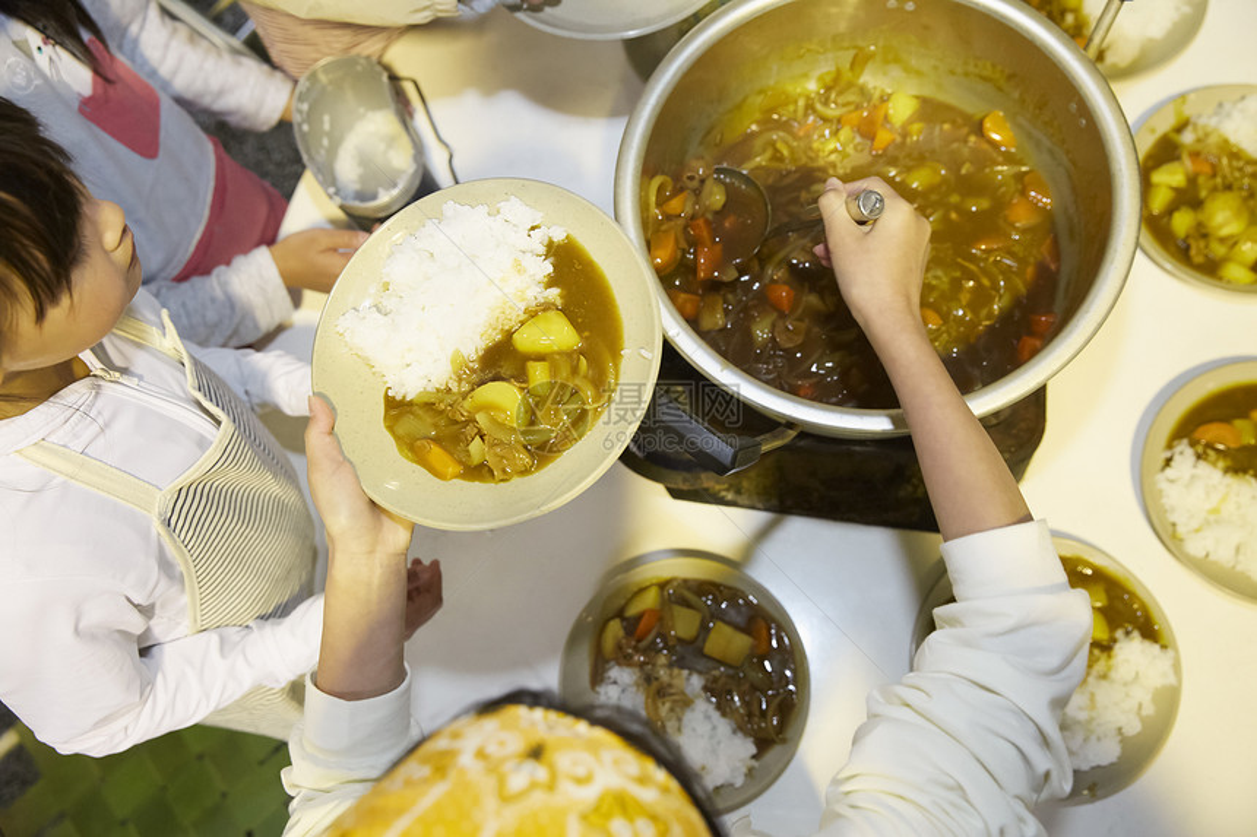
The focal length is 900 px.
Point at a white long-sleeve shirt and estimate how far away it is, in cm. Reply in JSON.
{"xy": [904, 744], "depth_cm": 56.1}
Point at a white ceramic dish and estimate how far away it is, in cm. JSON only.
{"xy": [369, 383], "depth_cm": 60.4}
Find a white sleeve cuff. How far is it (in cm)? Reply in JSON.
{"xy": [1003, 561], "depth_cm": 58.0}
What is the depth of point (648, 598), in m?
0.77
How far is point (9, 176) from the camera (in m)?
0.54
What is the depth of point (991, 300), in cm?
71.0
